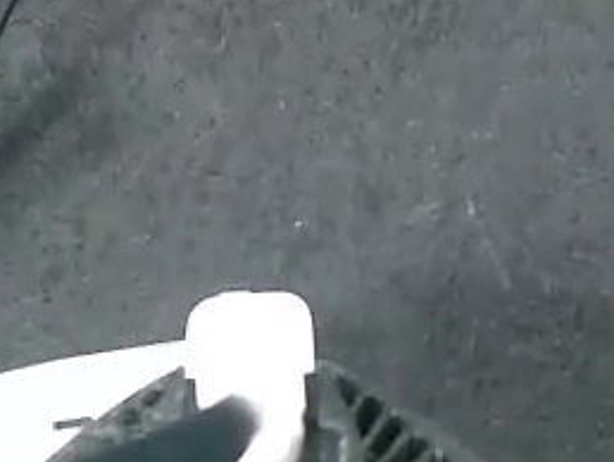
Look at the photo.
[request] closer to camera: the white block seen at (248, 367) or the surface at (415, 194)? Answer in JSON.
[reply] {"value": "white block seen at (248, 367)"}
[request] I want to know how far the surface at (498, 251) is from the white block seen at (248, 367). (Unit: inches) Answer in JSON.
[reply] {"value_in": 2.2}
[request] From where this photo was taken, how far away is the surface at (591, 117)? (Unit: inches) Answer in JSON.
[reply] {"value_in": 6.5}
